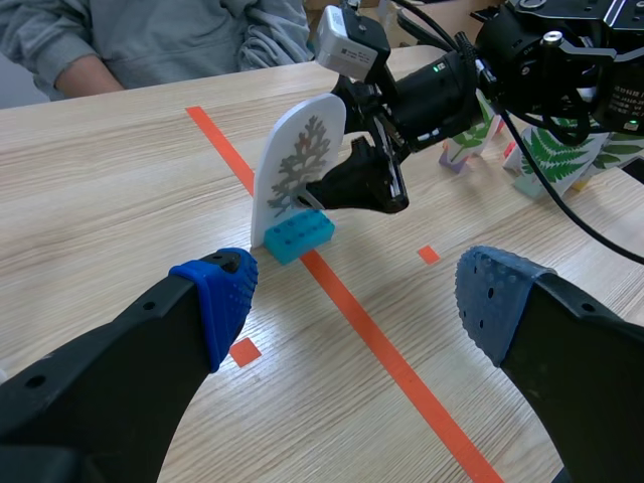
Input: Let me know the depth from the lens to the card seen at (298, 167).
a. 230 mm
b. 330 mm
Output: b
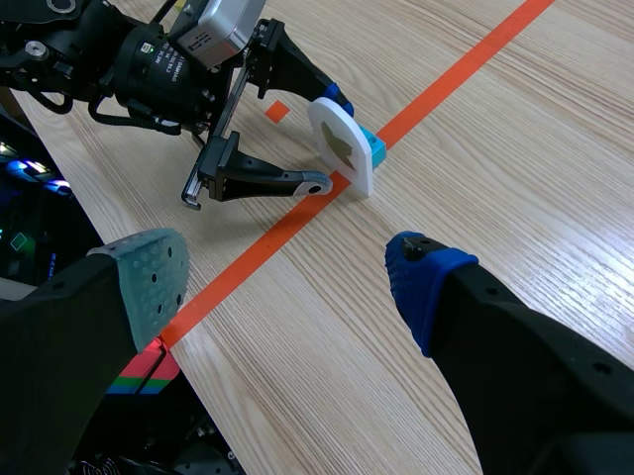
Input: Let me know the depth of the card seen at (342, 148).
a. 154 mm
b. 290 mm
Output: b
